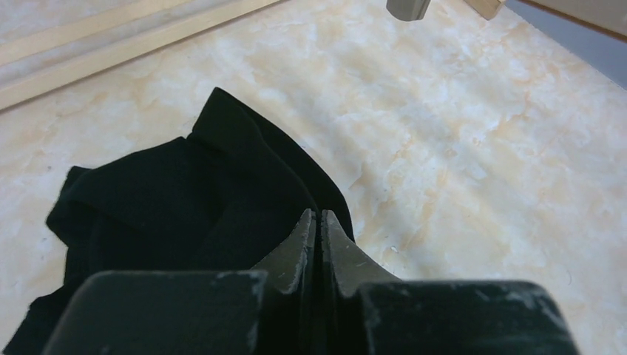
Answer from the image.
Q1. Would the gripper have to move left or right to meet the cloth at (192, 206)?
[a] left [b] right
A1. [a]

